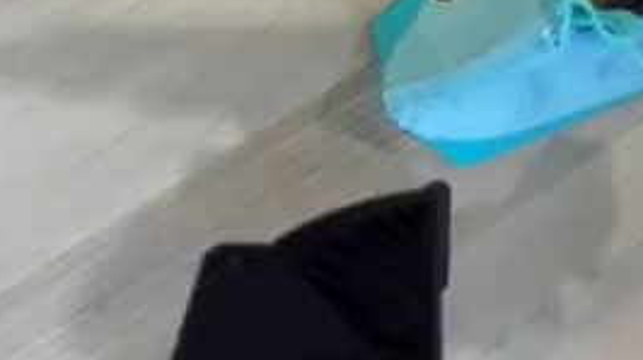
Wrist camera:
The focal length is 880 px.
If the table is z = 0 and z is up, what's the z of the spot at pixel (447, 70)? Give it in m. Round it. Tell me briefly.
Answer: Measured up from the table, the spot at pixel (447, 70) is at 0.06 m.
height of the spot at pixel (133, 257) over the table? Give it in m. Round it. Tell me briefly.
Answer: Measured up from the table, the spot at pixel (133, 257) is at 0.00 m.
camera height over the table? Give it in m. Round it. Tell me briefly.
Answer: The camera is 0.38 m above the table.
